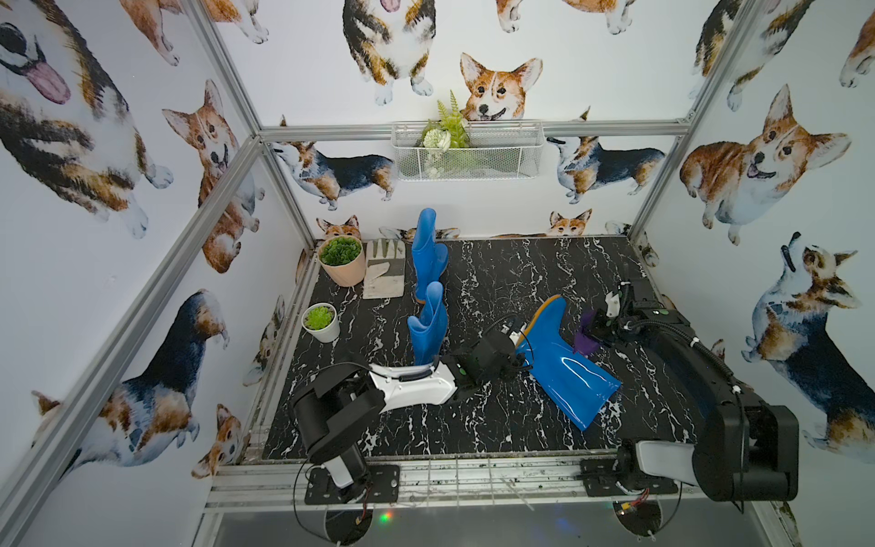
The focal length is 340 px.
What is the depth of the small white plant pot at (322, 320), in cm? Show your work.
Edge pixels: (310, 332), (335, 308)
True size ≈ 9.0 cm
Size in pixels = √((335 − 310)² + (332 − 308)²) = 35 px
Distance = focal length × true size / size in pixels = 340 × 9.0 / 35 = 87.4 cm
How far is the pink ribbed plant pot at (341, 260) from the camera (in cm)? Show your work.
Edge pixels: (341, 234), (341, 286)
True size ≈ 16.1 cm
Size in pixels = 286 − 234 = 52 px
Distance = focal length × true size / size in pixels = 340 × 16.1 / 52 = 105.3 cm
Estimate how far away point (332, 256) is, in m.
1.04
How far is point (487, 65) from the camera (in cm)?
84.8
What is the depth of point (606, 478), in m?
0.75
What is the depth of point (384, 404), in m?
0.46
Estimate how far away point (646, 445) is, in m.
0.64
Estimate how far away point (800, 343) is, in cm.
68.3
